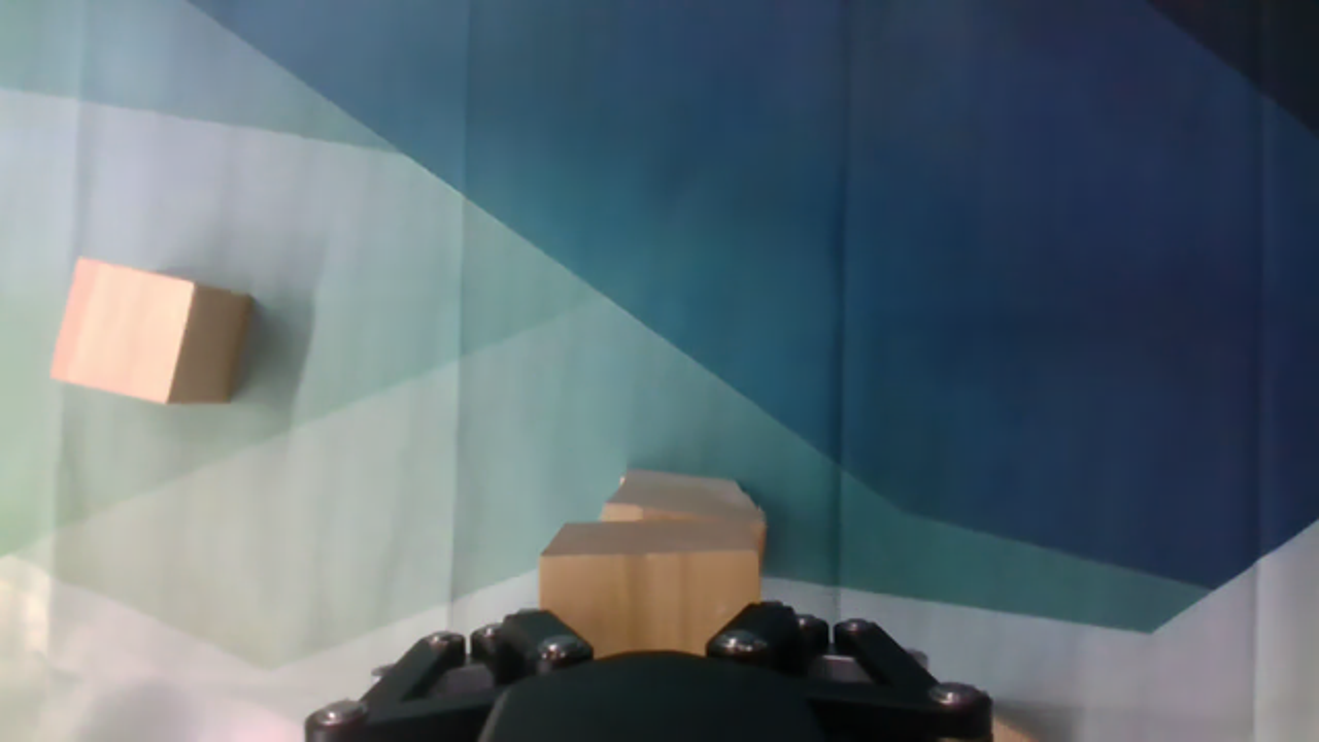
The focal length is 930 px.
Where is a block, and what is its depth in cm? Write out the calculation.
Pixel: (149, 347)
Edges: (138, 396), (164, 277)
Apparent size = √((164 - 138)² + (396 - 277)²) = 122 px
Actual size ≈ 5.8 cm
Distance = focal length · actual size / apparent size = 930 · 5.8 / 122 = 44.2 cm
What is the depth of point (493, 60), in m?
0.508
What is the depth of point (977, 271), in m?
0.497
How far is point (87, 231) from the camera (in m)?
0.511
